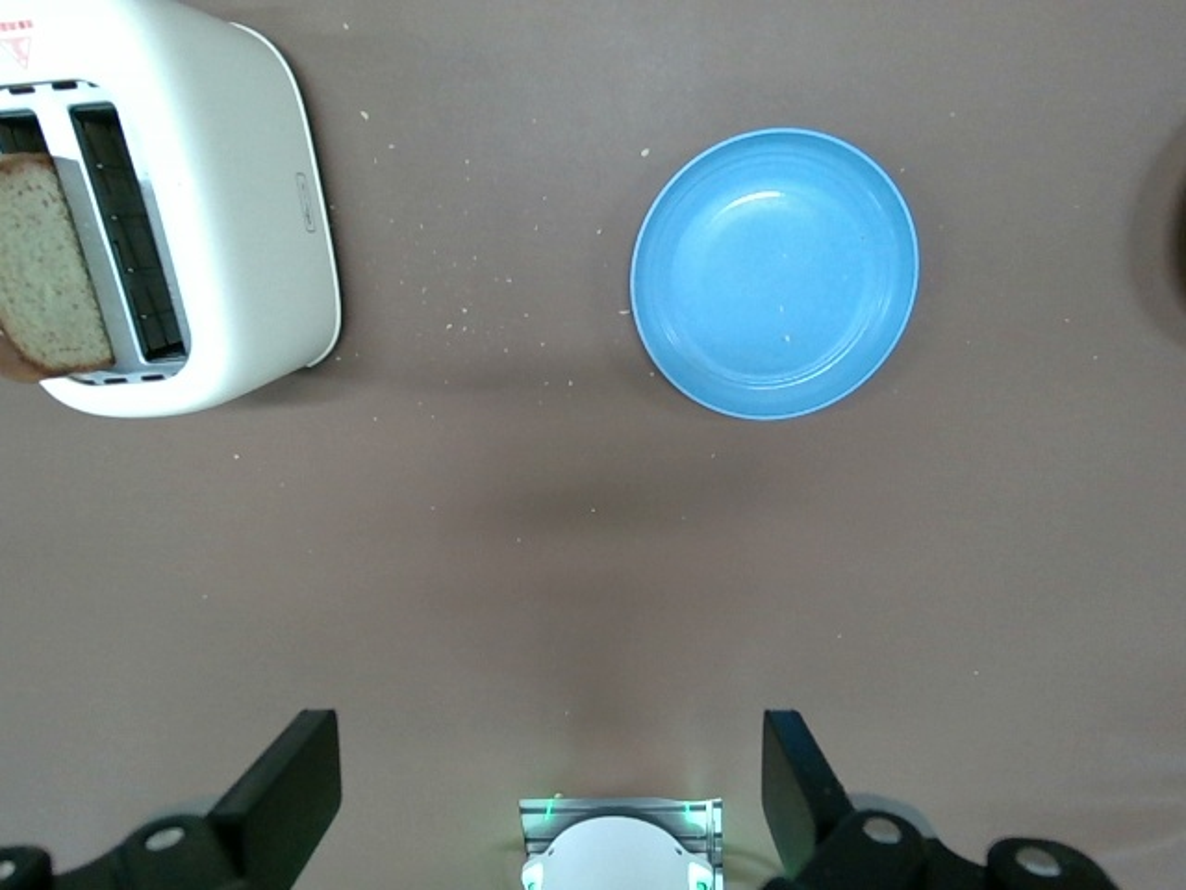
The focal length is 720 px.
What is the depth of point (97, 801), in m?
0.725
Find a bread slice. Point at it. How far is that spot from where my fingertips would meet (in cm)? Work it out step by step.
Where the fingertips would meet: pixel (554, 725), depth ≈ 16.4 cm
Bread slice: pixel (50, 319), depth ≈ 35.5 cm
Forward = object depth − fingertip depth = 35.5 − 16.4 = 19.1 cm
Right of the fingertips ≈ -26.3 cm
Down from the fingertips ≈ -12.9 cm
Straight-line distance = √(forward² + right² + down²) = √(19.1² + (-26.3)² + (-12.9)²) = 35.0 cm
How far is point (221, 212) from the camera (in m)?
0.381
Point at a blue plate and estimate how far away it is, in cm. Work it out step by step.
Location: (775, 269)
Opposite edges: (775, 130), (775, 418)
Size in the image = 418 − 130 = 288 px
Real size ≈ 19.7 cm
Distance = focal length × real size ÷ size in the image = 720 × 19.7 ÷ 288 = 49.2 cm
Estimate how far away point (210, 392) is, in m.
0.401
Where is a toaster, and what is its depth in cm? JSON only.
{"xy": [167, 112], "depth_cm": 35.2}
